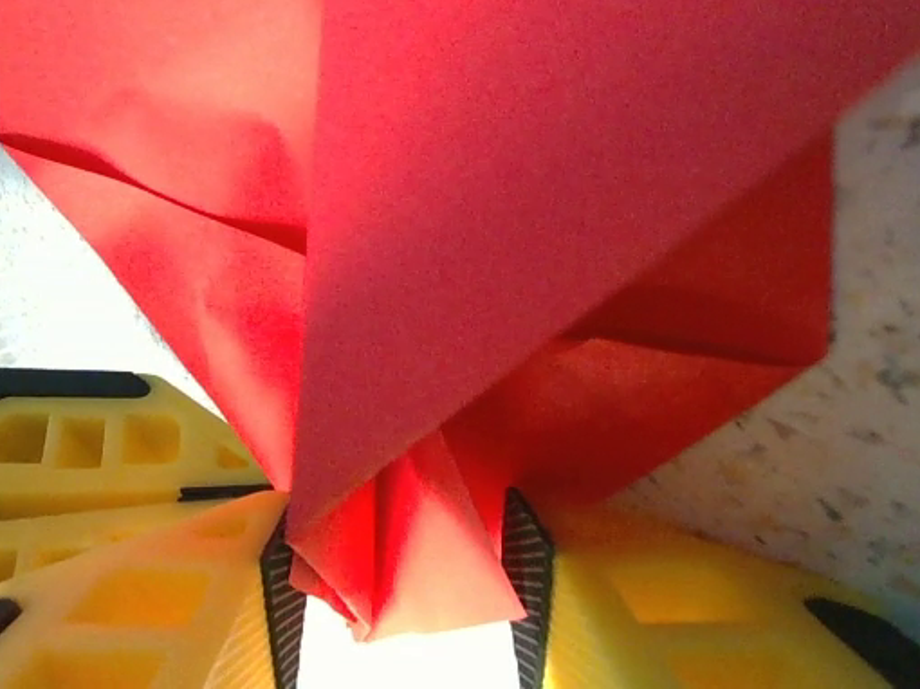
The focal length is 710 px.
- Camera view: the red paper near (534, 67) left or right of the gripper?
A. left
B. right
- B.
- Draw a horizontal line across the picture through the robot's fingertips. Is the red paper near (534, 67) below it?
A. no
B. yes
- A.
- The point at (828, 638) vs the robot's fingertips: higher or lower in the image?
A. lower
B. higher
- A.
